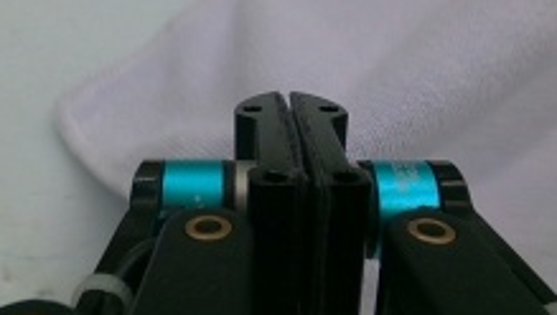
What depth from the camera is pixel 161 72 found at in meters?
0.210

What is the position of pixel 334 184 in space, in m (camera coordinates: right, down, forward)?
(0.008, 0.004, 0.083)

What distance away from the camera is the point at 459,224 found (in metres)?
0.077

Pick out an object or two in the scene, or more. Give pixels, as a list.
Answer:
- fabric [507,49]

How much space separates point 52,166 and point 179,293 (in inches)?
5.87

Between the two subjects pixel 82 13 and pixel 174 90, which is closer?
pixel 174 90

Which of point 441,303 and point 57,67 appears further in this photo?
point 57,67

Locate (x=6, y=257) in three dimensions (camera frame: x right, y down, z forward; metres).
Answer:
(-0.089, 0.033, 0.177)

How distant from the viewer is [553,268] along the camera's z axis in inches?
7.40

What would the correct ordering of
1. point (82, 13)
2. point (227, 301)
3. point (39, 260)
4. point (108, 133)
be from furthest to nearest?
point (82, 13) → point (108, 133) → point (39, 260) → point (227, 301)

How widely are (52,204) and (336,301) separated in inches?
5.24

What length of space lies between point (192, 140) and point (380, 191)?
0.385 feet

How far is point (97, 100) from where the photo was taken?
205 millimetres

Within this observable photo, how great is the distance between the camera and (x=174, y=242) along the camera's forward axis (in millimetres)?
70

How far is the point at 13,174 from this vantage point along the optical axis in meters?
0.191

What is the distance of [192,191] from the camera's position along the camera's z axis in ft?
0.285

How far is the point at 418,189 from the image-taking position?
0.285 feet

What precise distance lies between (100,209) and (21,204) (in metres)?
0.028
